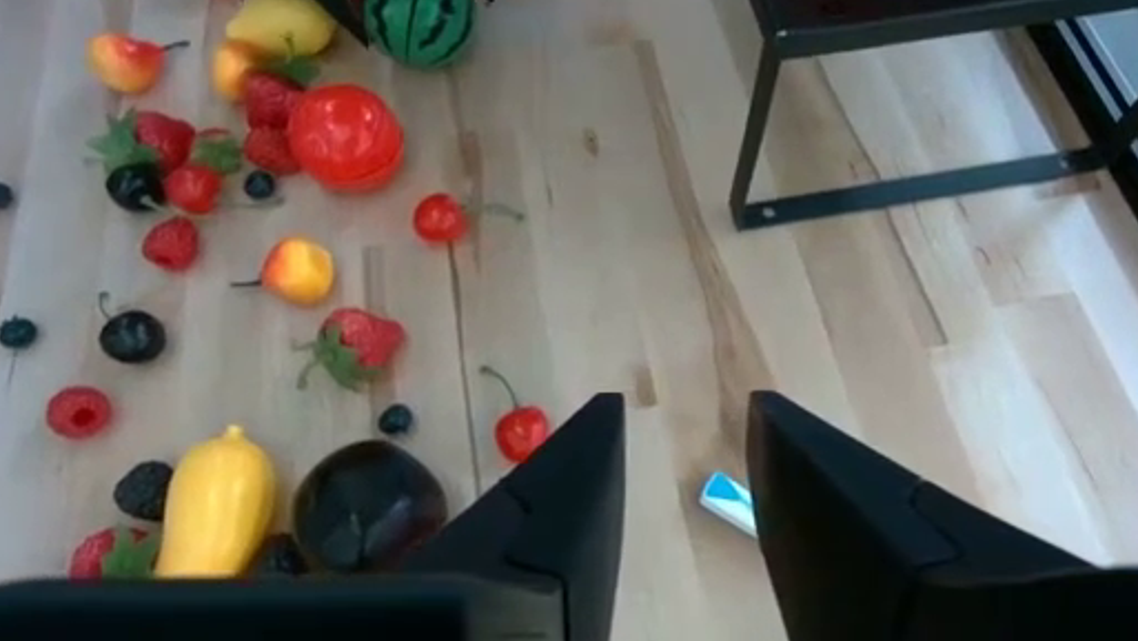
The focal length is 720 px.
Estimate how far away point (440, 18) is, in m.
0.379
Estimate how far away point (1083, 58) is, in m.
0.402
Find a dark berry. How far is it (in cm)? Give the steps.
Location: (138, 493)
Endpoints: (135, 518), (147, 461)
Span in pixels = sqrt((147 - 135)^2 + (518 - 461)^2) = 58 px
Actual span ≈ 2.3 cm
Distance from the camera = focal length * actual span / span in pixels = 720 * 2.3 / 58 = 28.6 cm
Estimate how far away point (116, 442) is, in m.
0.321
